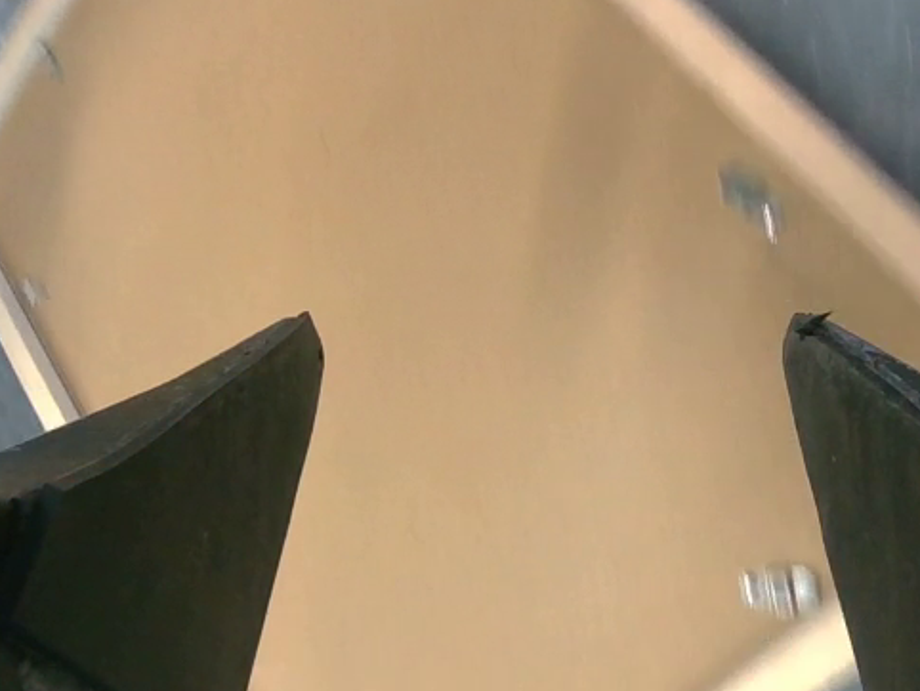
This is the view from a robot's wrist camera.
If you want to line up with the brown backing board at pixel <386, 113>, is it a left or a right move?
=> Left
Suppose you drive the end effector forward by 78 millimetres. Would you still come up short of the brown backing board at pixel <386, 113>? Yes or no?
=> Yes
